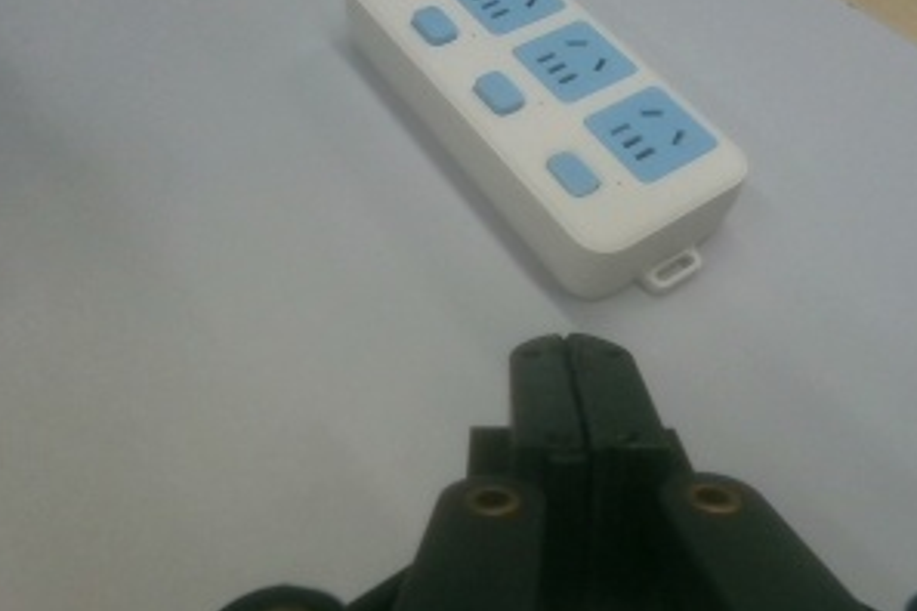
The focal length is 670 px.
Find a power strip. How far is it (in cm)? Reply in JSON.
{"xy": [594, 158], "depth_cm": 22.0}
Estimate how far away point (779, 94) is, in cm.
28.1
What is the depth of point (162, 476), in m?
0.194
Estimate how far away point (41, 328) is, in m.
0.214
